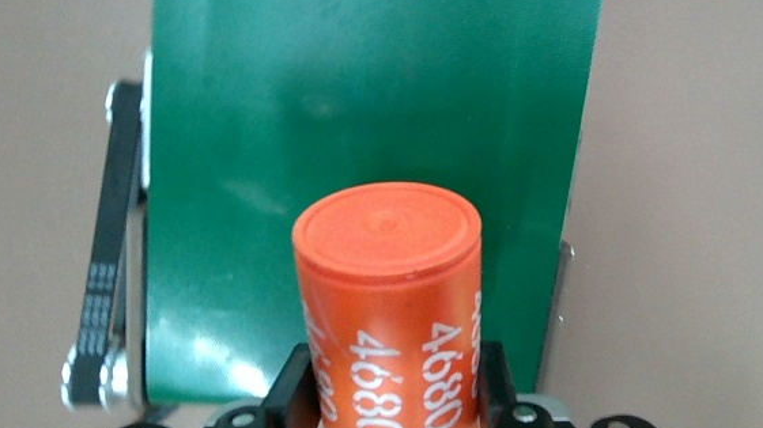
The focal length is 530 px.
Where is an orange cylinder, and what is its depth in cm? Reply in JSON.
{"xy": [389, 330], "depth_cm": 11.9}
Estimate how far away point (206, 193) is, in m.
0.185
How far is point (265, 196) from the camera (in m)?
0.187
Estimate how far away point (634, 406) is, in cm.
30.0
